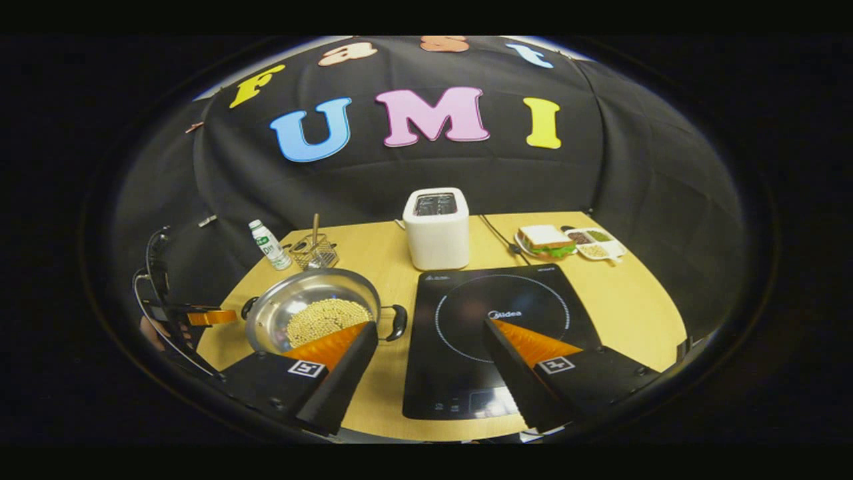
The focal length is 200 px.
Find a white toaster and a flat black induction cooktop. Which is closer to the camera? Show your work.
White toaster: at (436, 227), depth ≈ 35.4 cm
Flat black induction cooktop: at (460, 333), depth ≈ 25.0 cm
Compare the depths: 25.0 < 35.4
Closer to the camera: flat black induction cooktop
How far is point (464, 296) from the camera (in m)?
0.311
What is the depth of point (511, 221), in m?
0.602
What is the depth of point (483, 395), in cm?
16.1
